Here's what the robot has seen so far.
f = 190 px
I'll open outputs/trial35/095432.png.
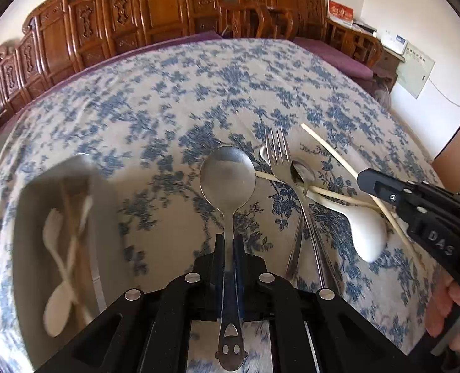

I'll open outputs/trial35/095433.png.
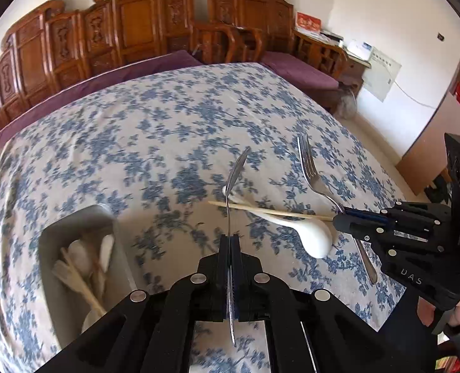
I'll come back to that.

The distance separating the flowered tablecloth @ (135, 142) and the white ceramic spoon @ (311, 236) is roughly 32.3 centimetres.
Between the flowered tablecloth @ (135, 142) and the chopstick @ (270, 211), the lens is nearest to the chopstick.
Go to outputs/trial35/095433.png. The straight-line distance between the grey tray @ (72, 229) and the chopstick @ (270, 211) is 26.4 centimetres.
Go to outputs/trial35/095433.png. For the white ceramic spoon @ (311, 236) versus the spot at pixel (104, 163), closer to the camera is the white ceramic spoon @ (311, 236).
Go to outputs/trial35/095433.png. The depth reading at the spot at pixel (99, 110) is 37.3 centimetres.
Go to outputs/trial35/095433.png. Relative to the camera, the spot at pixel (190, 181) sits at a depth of 27.6 centimetres.
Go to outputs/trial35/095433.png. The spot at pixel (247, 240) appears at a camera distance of 23.4 centimetres.
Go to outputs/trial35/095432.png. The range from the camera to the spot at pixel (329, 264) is 14.6 centimetres.
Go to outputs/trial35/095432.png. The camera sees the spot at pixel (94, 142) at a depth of 22.2 centimetres.
